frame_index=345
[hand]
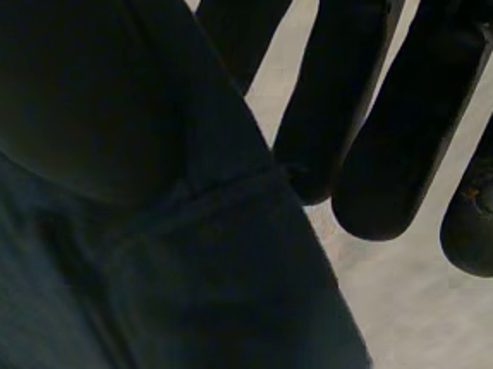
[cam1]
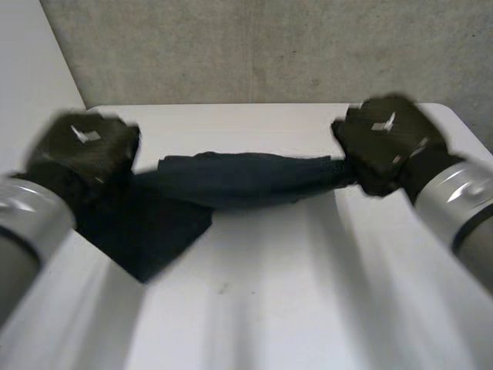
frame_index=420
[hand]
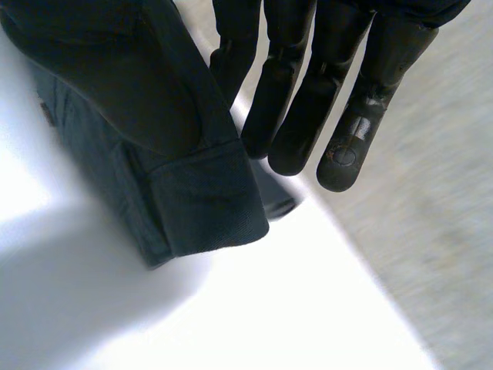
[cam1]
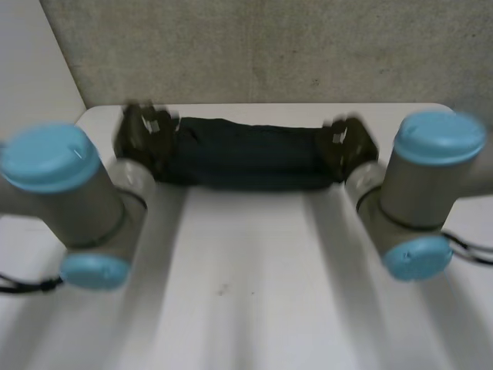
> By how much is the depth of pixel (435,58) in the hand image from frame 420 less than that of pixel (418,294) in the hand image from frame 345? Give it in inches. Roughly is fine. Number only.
9
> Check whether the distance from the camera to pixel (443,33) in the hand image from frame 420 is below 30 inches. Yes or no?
yes
